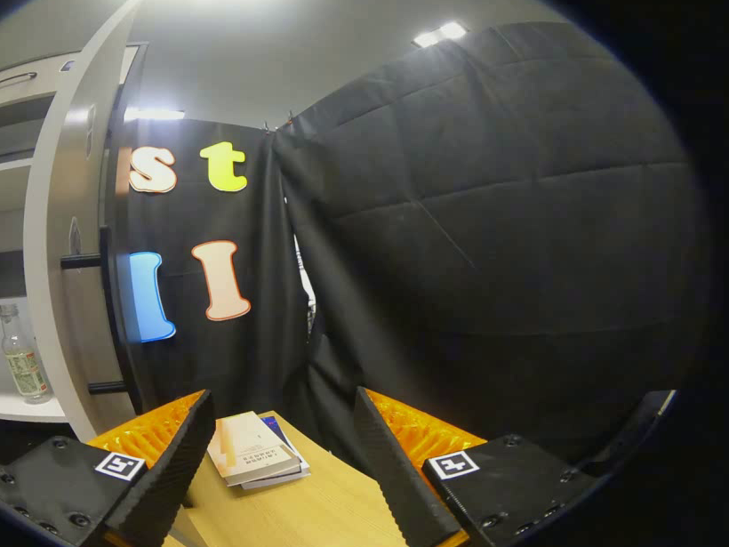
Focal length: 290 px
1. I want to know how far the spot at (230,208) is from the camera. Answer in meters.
1.011m
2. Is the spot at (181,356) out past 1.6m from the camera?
no
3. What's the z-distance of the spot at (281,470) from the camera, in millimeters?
460mm
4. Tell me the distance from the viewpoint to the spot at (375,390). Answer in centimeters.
85.9cm
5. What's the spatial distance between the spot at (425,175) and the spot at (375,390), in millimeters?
747mm
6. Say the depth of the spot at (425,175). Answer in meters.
0.732m
